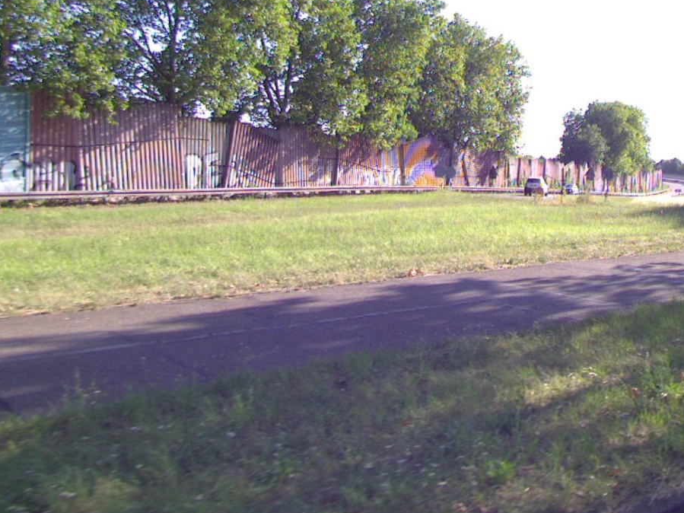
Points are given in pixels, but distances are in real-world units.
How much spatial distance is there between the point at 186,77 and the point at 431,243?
2624 centimetres

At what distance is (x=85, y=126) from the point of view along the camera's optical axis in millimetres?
35816

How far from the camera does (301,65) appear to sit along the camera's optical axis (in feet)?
157

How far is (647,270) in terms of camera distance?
11491 millimetres

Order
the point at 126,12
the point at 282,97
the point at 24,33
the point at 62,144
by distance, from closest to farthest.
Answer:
the point at 24,33
the point at 62,144
the point at 126,12
the point at 282,97

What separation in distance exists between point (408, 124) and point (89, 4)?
3365 centimetres

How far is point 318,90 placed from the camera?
54759 mm

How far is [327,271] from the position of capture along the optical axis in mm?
11051

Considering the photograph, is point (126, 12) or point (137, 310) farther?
point (126, 12)

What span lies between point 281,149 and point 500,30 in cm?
3380

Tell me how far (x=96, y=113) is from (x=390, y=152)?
29624 millimetres

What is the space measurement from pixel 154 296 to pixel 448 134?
64823mm

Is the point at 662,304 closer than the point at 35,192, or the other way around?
the point at 662,304

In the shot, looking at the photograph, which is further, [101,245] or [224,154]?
[224,154]

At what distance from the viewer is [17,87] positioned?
32078 millimetres

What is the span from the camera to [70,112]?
33179 mm

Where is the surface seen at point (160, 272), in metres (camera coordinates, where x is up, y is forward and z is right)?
(-0.19, 11.18, -2.50)

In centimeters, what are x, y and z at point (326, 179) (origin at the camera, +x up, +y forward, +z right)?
(523, 5365, -98)

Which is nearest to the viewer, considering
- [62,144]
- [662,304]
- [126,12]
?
[662,304]

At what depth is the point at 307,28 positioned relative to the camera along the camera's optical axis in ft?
157

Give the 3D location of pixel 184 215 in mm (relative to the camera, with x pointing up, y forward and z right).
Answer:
(1282, 24800, -4875)

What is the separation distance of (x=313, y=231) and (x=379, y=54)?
39.3 m

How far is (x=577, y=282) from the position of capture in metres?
10.4
